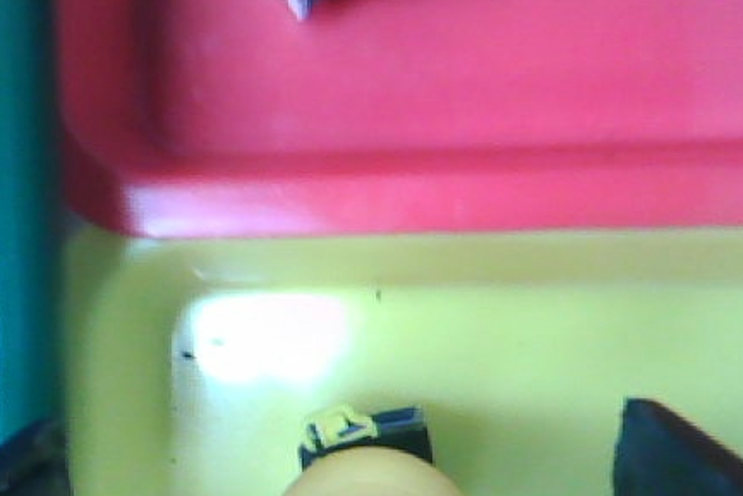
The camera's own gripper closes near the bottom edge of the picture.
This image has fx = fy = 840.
Q1. in gripper frame, up/down to the red tray at pixel (616,38)? Reply in plain English.
A1. The red tray at pixel (616,38) is 4.5cm up.

Q2. What is the lateral distance, with direction, from the gripper tips to the red tray at pixel (616,38)? Reply in plain English.
A2. 6.8cm right, approximately.

Q3. How far ahead along the tool axis is the yellow tray at pixel (520,335) from the TCP? Reply in plain English.
A3. 9.5cm along the approach axis.

Q4. aim check on the yellow tray at pixel (520,335), tolerance 2cm
Return a boolean.
A4. false

